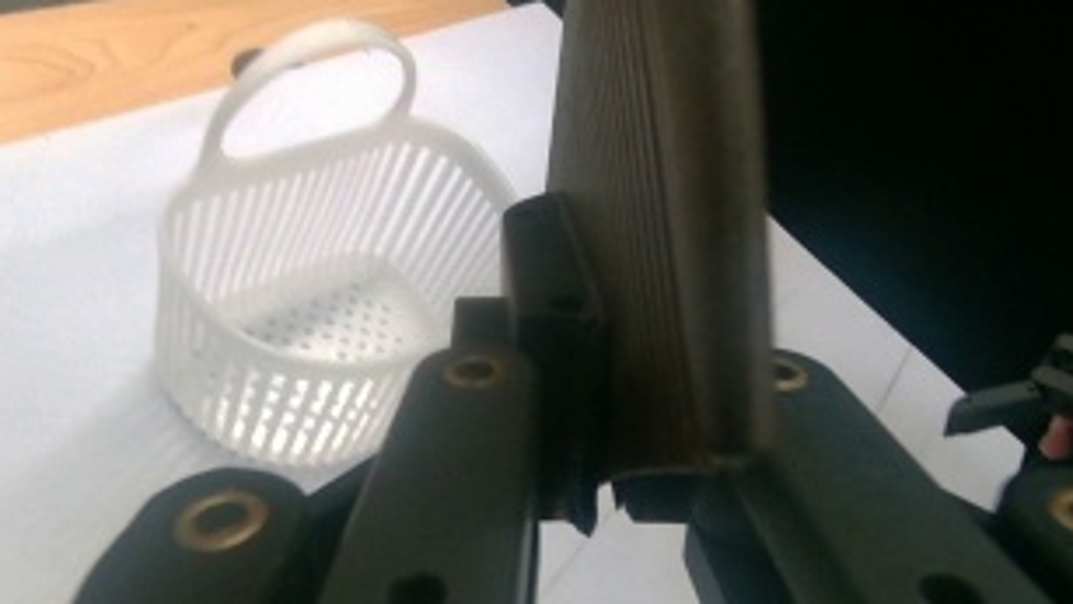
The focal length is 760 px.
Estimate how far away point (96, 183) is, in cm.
33.6
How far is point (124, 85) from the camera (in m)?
0.40
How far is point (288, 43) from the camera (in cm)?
23.3
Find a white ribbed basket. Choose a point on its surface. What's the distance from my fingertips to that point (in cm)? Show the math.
Where the fingertips would meet: pixel (564, 299), depth ≈ 10.8 cm
White ribbed basket: pixel (333, 235), depth ≈ 33.8 cm
Ahead = object depth - fingertip depth = 33.8 - 10.8 = 23.0 cm
Right of the fingertips ≈ -9.3 cm
Down from the fingertips ≈ -3.8 cm
Straight-line distance = √(ahead² + right² + down²) = √(23.0² + (-9.3)² + (-3.8)²) = 25.1 cm
